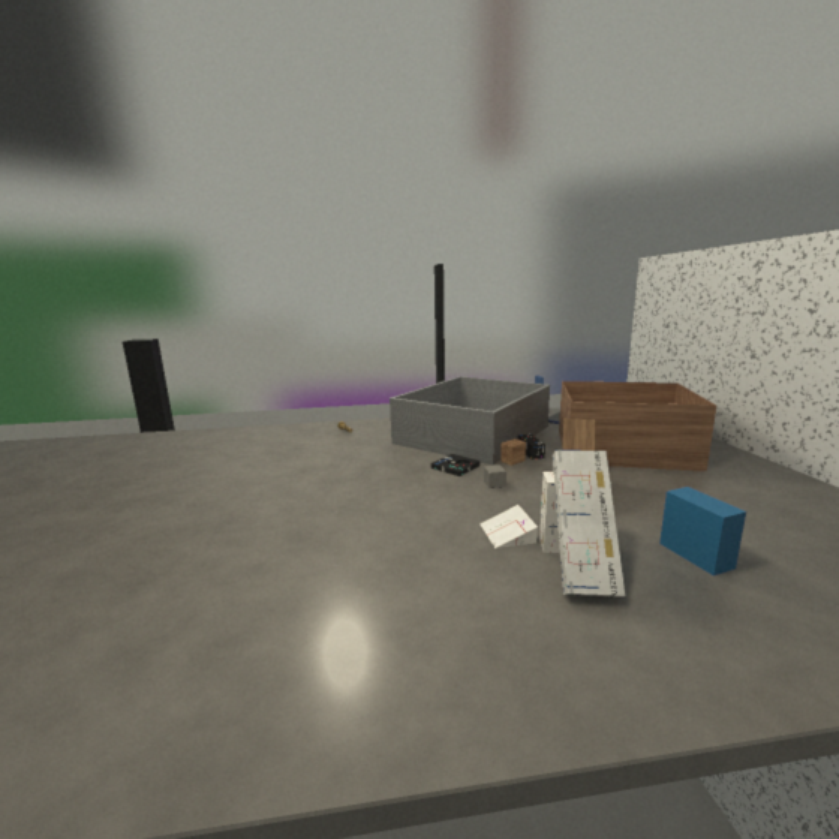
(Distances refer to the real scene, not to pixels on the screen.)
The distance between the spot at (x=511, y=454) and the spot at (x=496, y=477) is 12 cm.
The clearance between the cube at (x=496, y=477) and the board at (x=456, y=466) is 5 cm.
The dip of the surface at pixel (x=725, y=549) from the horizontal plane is 89 deg.
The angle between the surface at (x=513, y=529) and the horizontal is 22 deg.
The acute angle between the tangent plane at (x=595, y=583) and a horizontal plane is 50 deg.
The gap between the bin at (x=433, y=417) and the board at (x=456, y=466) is 1 cm.
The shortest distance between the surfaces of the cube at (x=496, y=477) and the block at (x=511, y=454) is 8 cm.
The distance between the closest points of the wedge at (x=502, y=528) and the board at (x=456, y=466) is 19 cm.
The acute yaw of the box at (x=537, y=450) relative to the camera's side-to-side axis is 81 deg.
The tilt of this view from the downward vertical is 75 deg.
